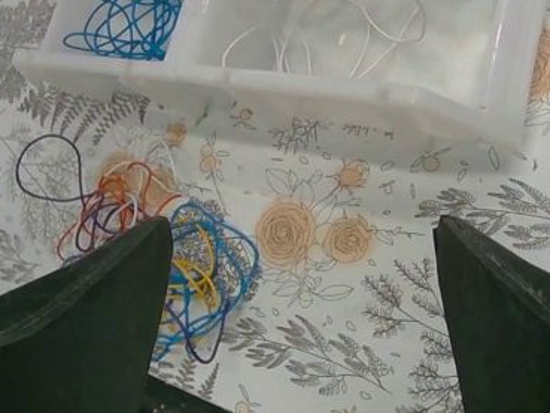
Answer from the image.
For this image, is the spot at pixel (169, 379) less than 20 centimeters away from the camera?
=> No
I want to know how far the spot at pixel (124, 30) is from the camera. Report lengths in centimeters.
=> The depth is 45.7 centimeters.
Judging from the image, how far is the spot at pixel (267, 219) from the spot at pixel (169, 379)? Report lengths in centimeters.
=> About 11.6 centimeters.
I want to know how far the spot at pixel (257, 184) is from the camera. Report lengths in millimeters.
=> Estimated at 379 millimeters.
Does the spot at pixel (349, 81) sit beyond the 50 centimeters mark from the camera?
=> No
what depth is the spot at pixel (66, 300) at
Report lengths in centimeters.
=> The camera is 9.4 centimeters from the spot at pixel (66, 300).
